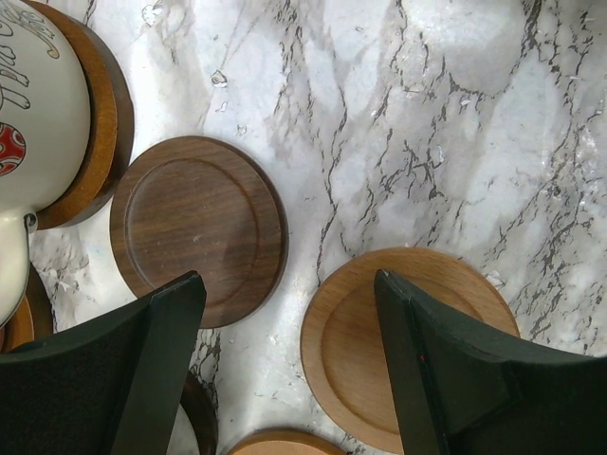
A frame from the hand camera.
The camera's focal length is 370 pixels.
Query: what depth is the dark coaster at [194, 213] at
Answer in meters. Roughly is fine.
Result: About 0.17 m.
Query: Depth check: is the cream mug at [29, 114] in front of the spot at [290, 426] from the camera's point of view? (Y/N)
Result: Y.
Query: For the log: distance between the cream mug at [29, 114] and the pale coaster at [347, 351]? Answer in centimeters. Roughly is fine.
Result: About 16 cm.
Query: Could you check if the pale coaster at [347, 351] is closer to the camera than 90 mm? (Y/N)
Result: N.
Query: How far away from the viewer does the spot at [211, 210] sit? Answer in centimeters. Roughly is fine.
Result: About 17 cm.
